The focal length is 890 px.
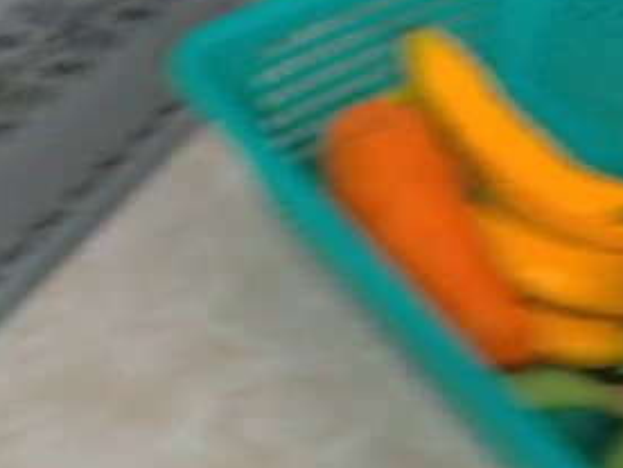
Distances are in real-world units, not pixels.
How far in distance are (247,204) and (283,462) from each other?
15.9cm

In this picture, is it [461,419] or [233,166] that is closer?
[461,419]

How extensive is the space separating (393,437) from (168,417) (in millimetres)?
105

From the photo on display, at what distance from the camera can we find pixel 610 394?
1.211 ft

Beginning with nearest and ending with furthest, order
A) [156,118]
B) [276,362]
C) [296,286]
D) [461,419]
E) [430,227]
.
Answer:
1. [430,227]
2. [461,419]
3. [276,362]
4. [296,286]
5. [156,118]

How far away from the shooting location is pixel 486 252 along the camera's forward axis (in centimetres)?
39.5

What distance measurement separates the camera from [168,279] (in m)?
0.475

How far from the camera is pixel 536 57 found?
55.4 cm

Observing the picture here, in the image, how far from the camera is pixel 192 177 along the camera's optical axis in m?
0.522

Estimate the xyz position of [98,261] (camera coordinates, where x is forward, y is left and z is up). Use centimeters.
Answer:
(48.3, 11.1, -1.4)

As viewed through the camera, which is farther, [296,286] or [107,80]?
[107,80]

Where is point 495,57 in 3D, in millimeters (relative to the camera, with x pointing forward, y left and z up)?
(555, -117, 112)

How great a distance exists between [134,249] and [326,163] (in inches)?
4.68

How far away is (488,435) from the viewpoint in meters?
0.380

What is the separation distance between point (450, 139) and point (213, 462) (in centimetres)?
19.9

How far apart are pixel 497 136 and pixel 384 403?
0.144m

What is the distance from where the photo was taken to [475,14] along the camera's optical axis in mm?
525

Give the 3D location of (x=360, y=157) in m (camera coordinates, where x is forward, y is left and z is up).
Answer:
(0.414, -0.023, 0.036)

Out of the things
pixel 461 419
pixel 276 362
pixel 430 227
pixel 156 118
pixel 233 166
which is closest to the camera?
pixel 430 227

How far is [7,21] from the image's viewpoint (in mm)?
457

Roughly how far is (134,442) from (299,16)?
0.220 m

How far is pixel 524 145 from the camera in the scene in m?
0.438

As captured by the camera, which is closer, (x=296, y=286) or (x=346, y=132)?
(x=346, y=132)
